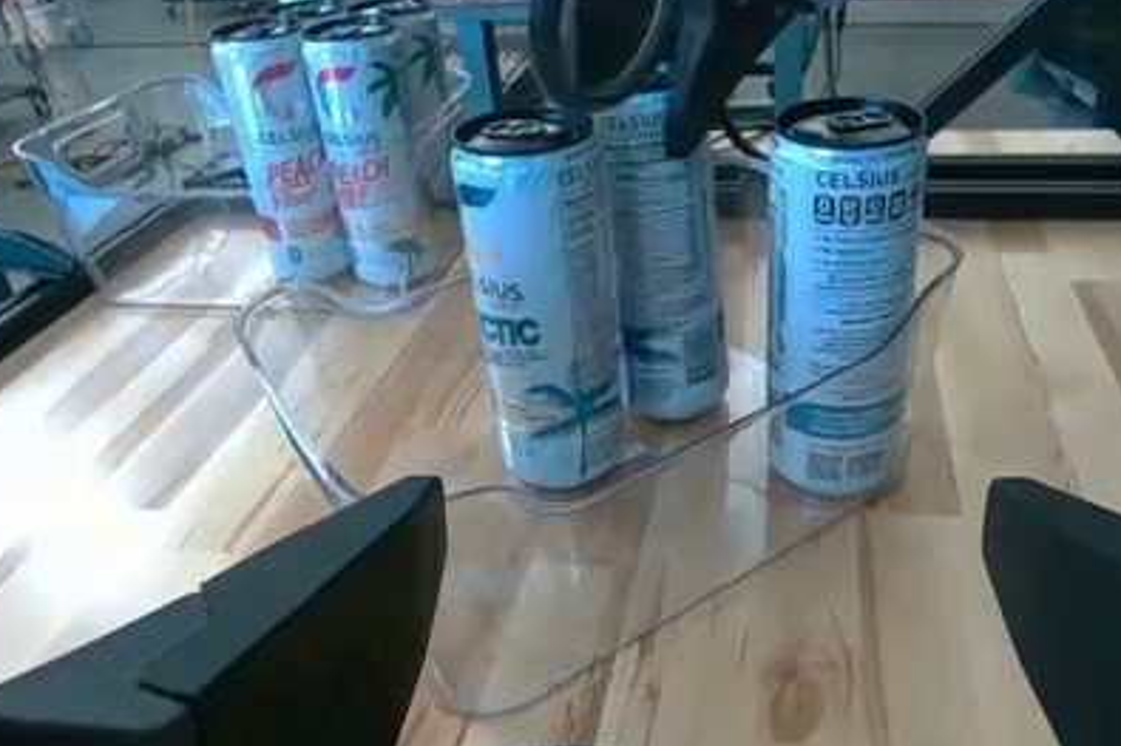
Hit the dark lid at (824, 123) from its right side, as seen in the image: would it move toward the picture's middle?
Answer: yes
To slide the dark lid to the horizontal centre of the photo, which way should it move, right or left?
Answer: left
